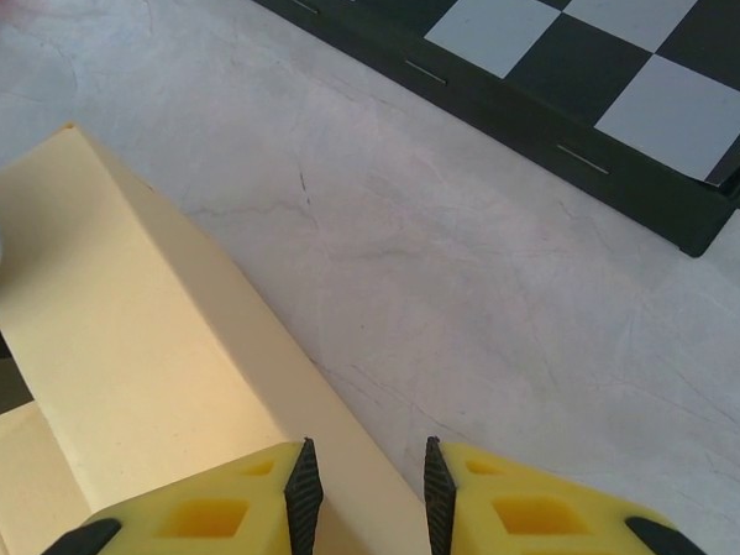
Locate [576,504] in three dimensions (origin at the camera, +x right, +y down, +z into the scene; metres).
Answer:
(0.028, 0.031, 0.065)

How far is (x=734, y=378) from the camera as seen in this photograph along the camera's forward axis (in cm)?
18.1

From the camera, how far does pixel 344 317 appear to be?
0.697ft

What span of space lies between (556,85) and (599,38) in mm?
27

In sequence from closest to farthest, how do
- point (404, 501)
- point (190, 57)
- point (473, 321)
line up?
point (404, 501) < point (473, 321) < point (190, 57)

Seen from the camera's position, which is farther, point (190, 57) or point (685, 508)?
point (190, 57)

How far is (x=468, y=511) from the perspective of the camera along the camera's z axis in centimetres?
6.4

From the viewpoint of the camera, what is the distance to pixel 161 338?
0.354ft

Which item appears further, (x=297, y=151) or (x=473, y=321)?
(x=297, y=151)

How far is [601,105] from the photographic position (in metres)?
0.182

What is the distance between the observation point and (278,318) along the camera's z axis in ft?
0.710

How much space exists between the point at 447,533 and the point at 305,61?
9.86 inches

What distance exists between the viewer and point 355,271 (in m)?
0.219

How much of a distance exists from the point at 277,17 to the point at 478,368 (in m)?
0.223

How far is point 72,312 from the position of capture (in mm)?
113

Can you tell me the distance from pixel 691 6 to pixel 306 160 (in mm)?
170

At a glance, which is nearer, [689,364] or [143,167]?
[689,364]

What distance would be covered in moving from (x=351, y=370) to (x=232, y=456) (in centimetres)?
10.8

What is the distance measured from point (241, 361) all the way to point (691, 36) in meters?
0.201

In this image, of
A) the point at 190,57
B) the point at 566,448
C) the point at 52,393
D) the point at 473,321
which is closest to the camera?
the point at 52,393

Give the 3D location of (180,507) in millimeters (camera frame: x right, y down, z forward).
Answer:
(-27, 33, 67)

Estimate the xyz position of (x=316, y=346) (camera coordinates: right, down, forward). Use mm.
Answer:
(-23, 30, 210)

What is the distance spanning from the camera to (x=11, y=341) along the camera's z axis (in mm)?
113
